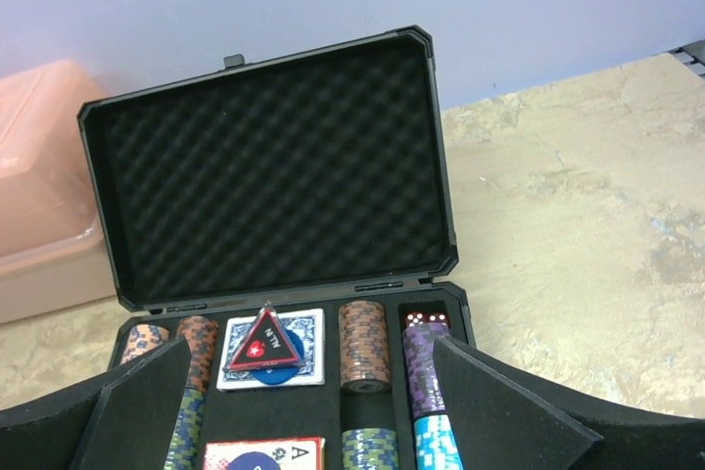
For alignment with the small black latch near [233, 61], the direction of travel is left.
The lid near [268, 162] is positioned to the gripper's left.
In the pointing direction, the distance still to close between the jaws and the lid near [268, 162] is 26.3 cm.
